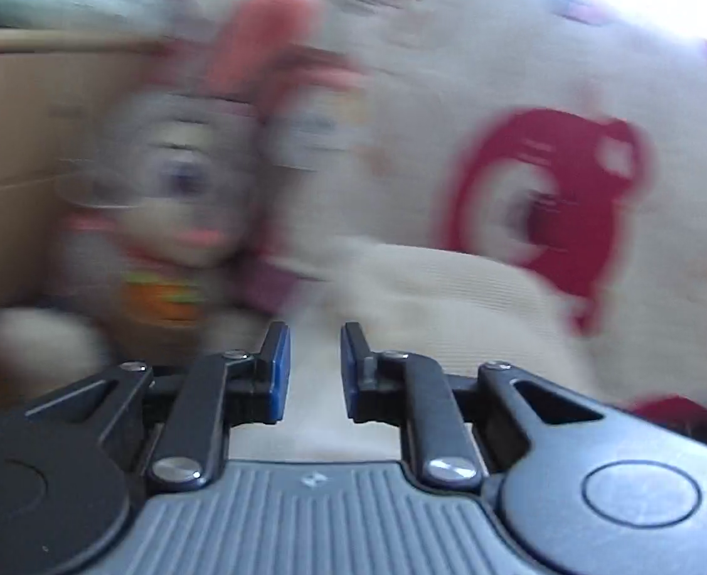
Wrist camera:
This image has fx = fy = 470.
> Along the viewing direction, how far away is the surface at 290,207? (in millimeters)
It's about 493 millimeters away.
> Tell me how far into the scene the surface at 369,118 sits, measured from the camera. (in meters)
It's about 0.481 meters away.
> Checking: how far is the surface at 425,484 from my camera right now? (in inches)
Looks like 2.6 inches.
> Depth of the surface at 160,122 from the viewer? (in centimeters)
It's about 42.2 centimeters away.
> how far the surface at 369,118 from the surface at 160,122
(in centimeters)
Around 22.1 centimeters.
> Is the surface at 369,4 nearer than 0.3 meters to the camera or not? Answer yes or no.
no
